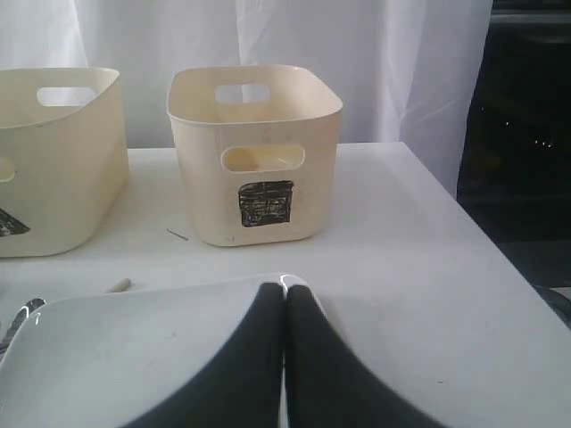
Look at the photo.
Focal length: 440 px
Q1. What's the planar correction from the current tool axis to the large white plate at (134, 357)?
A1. left by 11.2 cm, down by 16.2 cm

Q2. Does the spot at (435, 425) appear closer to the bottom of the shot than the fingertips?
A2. yes

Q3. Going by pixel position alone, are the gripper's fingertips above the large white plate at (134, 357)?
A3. yes

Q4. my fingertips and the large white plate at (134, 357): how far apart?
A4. 26.2 cm

